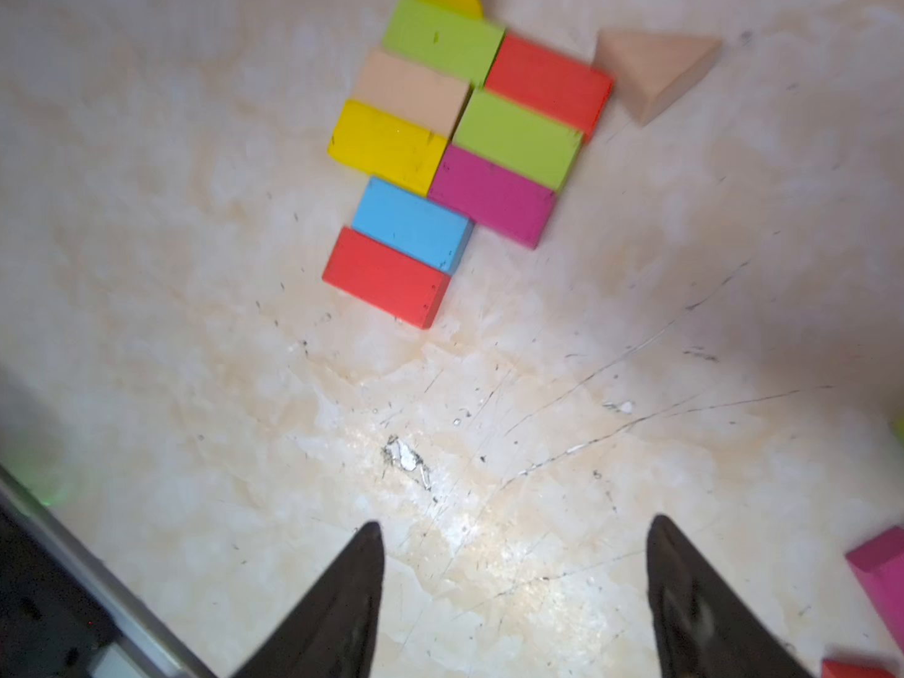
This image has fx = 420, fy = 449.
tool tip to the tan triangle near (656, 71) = 19.3 cm
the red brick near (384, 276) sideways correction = 6.3 cm to the left
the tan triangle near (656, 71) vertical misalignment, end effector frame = 9.6 cm up
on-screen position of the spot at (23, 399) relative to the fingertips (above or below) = above
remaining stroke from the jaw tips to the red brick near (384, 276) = 13.6 cm
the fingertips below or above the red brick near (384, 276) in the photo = below
